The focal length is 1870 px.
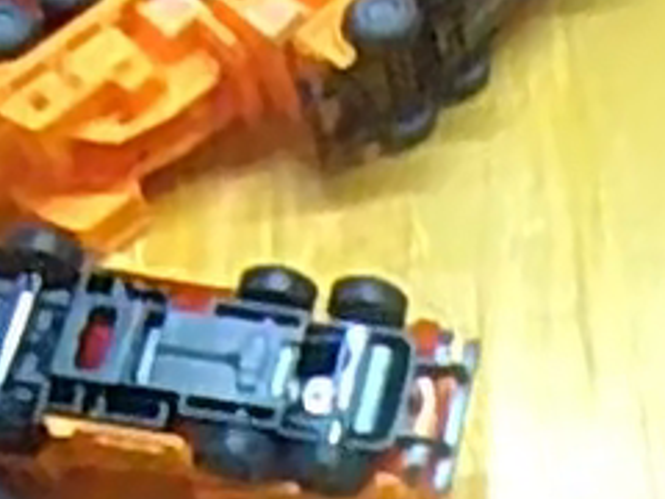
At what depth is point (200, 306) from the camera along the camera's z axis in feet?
1.133

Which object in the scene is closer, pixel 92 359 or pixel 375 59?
pixel 92 359

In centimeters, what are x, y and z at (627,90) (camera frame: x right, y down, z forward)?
(6.5, -3.5, 40.6)

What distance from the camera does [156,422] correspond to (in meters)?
0.340

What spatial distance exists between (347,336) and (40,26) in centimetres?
10.0

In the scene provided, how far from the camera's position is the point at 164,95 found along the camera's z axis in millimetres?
391

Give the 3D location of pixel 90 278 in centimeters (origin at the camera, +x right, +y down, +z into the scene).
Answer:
(-4.5, 0.5, 35.5)

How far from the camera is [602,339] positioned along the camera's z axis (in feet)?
1.236

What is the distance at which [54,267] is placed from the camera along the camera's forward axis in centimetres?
35.6

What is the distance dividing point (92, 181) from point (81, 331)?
0.202 feet

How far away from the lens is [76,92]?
1.261 feet

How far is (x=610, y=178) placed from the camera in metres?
0.395

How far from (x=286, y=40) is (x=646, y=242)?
85 mm

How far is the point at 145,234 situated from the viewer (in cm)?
39.8

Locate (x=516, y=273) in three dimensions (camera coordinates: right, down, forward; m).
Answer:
(0.038, 0.005, 0.386)

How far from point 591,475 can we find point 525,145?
7.8cm

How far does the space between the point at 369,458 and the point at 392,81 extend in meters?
0.093

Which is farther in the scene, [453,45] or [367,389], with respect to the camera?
[453,45]

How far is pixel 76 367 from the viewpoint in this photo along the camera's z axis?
0.345 metres

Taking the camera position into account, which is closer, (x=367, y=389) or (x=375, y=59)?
(x=367, y=389)

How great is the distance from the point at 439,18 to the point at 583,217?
0.052m
